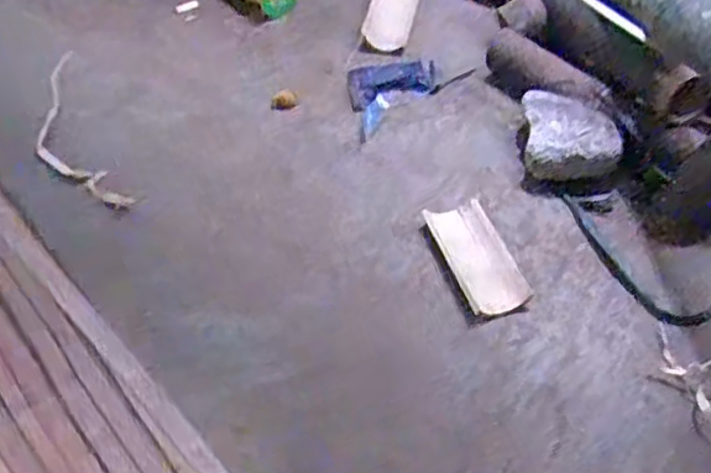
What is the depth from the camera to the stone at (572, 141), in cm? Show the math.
Edge pixels: (523, 145), (623, 145)
Physical size parallel to the image plane ~ 12.0 cm
Size in pixels = 623 - 523 = 100 px
Focal length ~ 770 px
Distance = focal length * physical size / size in pixels = 770 * 12.0 / 100 = 92.4 cm
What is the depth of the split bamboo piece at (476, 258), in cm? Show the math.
Edge pixels: (452, 209), (509, 313)
Physical size parallel to the image plane ~ 13.0 cm
Size in pixels = sqrt((509 - 452)**2 + (313 - 209)**2) = 119 px
Distance = focal length * physical size / size in pixels = 770 * 13.0 / 119 = 84.1 cm
